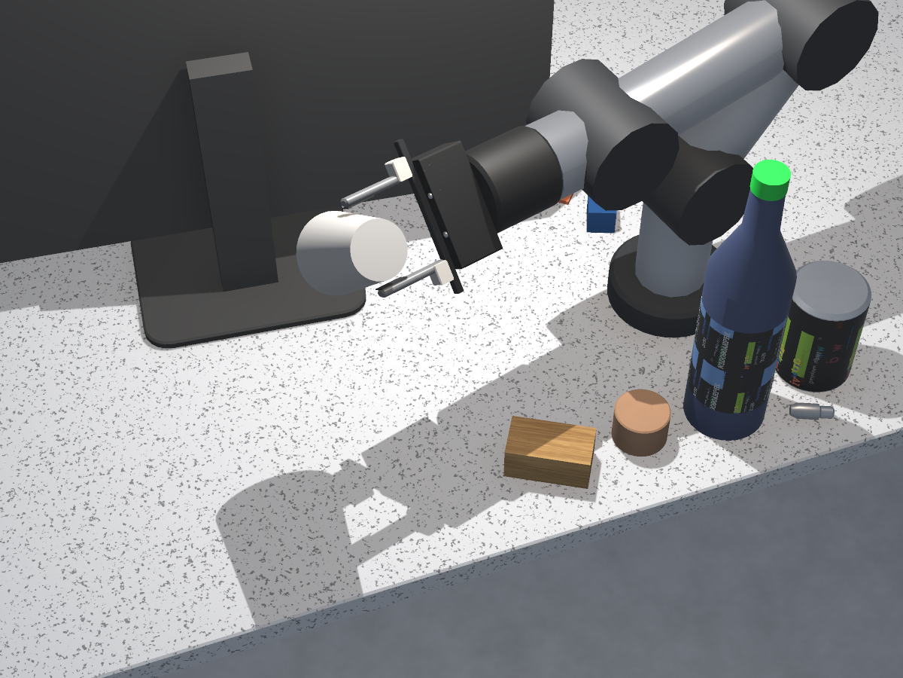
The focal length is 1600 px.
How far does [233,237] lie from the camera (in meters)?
1.533

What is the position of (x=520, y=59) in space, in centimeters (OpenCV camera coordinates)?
(6.4, -26.0, 148.7)

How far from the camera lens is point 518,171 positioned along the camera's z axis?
1.308 m

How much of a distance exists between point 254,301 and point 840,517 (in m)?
1.297

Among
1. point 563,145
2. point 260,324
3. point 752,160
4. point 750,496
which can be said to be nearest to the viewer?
point 563,145

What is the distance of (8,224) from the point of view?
1.489m

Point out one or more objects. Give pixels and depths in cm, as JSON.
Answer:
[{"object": "cup", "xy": [349, 251], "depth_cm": 123.4}, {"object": "bottle", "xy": [743, 316], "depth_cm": 134.7}]

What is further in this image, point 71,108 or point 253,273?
point 253,273

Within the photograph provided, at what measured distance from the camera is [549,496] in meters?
1.435

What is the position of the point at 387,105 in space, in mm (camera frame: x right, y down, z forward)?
(-59, -218, 1490)

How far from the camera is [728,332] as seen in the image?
4.489 feet

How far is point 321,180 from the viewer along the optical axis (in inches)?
60.68

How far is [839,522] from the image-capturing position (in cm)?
253.0

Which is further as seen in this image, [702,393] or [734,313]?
[702,393]

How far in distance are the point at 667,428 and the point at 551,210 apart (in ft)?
1.060

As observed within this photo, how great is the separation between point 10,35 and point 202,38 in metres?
0.160

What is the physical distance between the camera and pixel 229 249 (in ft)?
5.065

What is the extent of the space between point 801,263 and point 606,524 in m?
0.381
